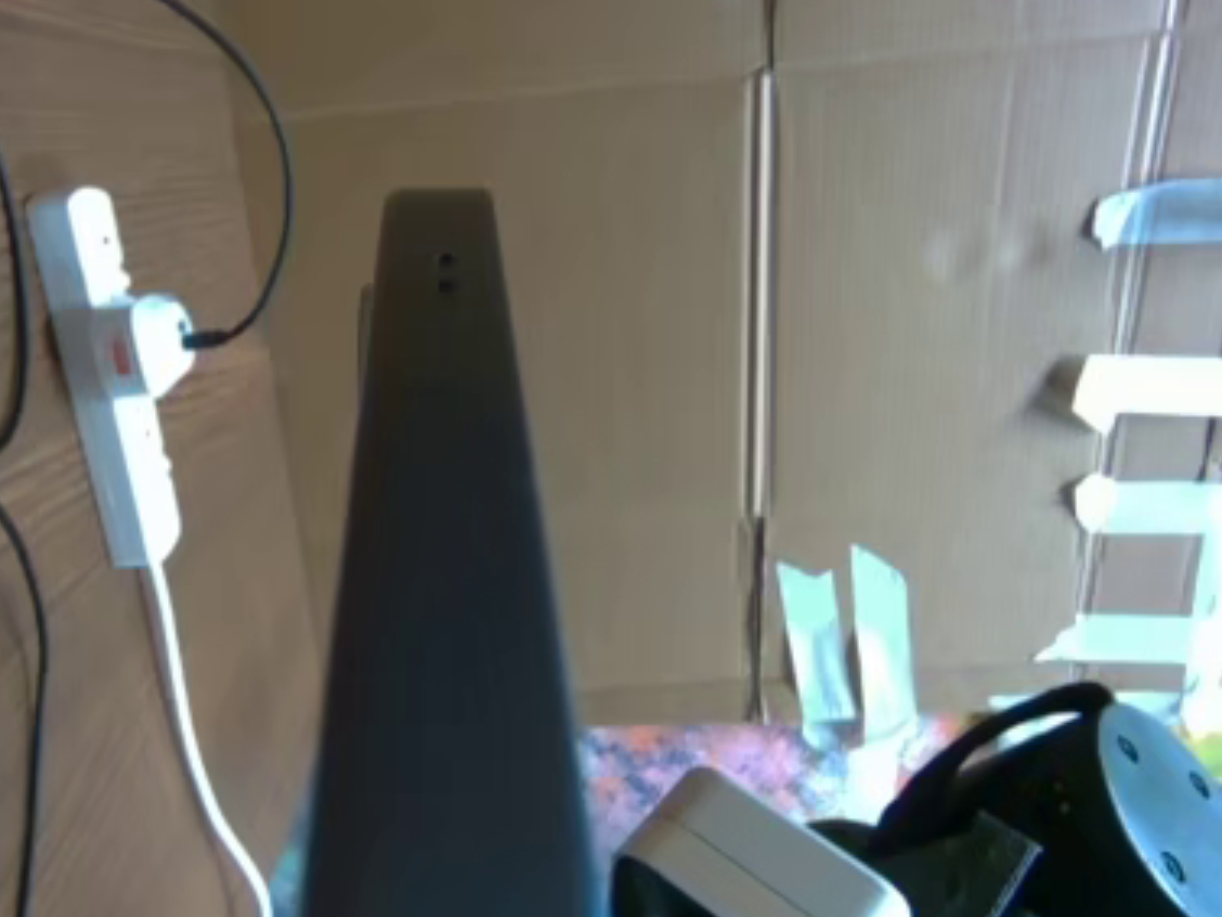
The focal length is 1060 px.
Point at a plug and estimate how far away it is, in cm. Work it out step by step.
Pixel: (121, 333)
Edges: (87, 189), (175, 542)
Size in the image = √((175 - 87)² + (542 - 189)²) = 364 px
Real size ≈ 20.2 cm
Depth = focal length · real size / size in the image = 1060 · 20.2 / 364 = 58.8 cm
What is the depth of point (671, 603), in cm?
103.1
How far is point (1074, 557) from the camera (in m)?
0.98
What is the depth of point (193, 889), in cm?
70.3
